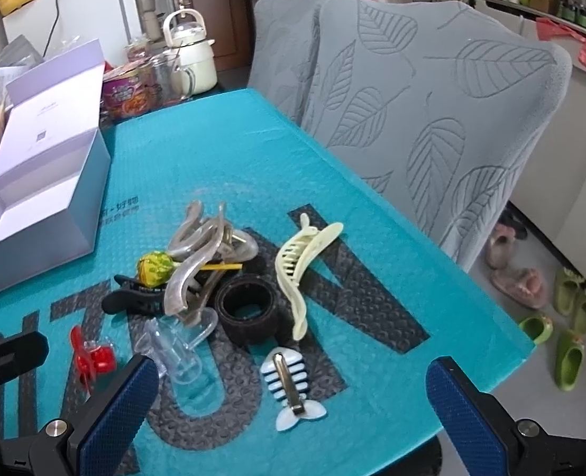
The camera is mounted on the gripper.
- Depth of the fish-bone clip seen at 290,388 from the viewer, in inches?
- ~6.9in
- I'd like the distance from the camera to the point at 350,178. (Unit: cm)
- ~32.6cm
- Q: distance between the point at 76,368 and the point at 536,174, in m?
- ~1.639m
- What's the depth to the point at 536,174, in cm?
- ~115.5cm
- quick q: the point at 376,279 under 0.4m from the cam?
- Yep
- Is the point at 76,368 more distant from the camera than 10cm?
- Yep
